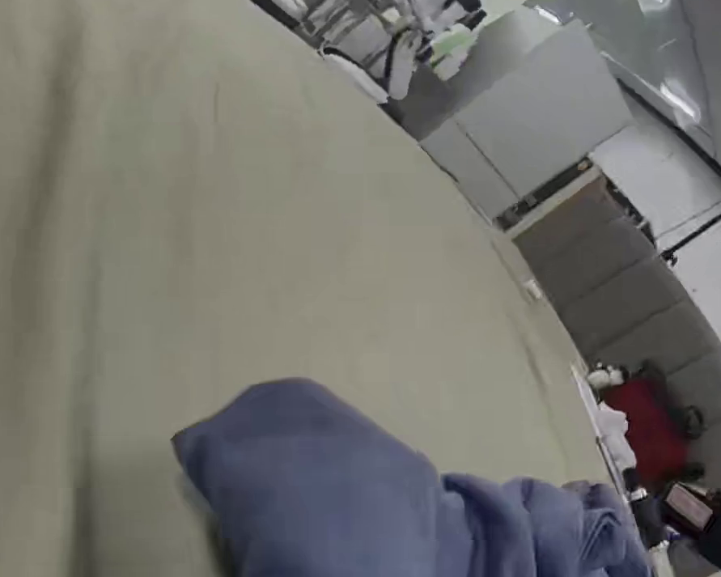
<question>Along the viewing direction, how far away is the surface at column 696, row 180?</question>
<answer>230.3 inches</answer>
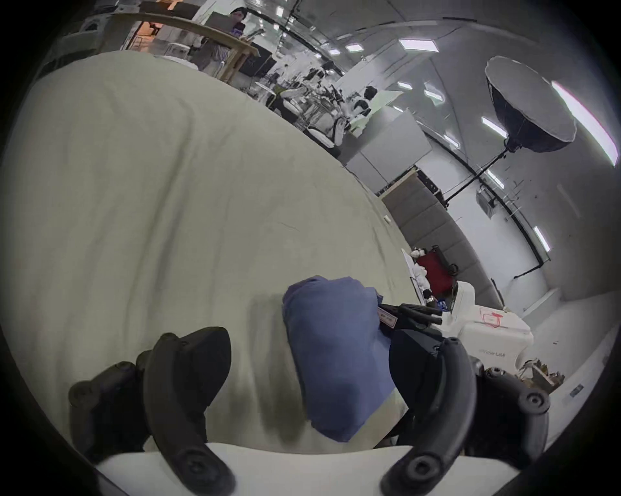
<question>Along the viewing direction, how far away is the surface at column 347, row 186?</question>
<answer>29.7 inches</answer>
